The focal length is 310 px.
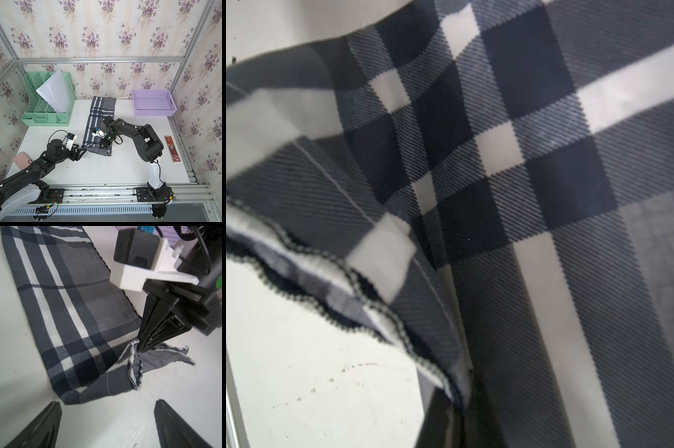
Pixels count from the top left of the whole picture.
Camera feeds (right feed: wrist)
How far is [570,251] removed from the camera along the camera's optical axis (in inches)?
4.07

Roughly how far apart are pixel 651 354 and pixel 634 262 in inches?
1.03

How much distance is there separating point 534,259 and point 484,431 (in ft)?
0.180

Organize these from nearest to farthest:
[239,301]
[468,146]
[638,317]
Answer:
[638,317] → [468,146] → [239,301]

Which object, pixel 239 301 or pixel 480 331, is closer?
pixel 480 331

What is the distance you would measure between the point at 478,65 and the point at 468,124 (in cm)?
2.0

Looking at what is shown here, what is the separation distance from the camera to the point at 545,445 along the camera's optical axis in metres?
0.109

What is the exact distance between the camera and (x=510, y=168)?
0.110 metres

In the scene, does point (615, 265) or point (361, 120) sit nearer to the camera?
point (615, 265)

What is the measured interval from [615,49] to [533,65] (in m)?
0.025

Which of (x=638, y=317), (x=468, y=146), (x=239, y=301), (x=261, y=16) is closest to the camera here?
(x=638, y=317)

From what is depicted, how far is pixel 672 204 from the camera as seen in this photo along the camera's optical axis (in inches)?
3.48

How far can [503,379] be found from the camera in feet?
0.378

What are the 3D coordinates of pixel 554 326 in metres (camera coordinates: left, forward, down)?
(-0.037, 0.108, 0.033)

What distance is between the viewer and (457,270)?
0.403 ft

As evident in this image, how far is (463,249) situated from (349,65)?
86 mm

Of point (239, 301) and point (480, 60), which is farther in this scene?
point (239, 301)

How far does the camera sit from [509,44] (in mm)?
105

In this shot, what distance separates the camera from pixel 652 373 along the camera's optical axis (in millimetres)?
94

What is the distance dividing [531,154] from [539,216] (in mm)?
20

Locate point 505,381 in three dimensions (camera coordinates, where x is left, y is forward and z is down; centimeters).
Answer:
(-2.0, 11.5, 5.4)

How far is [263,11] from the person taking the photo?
180 mm

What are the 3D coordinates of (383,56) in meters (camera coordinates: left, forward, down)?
(0.029, 0.130, -0.068)
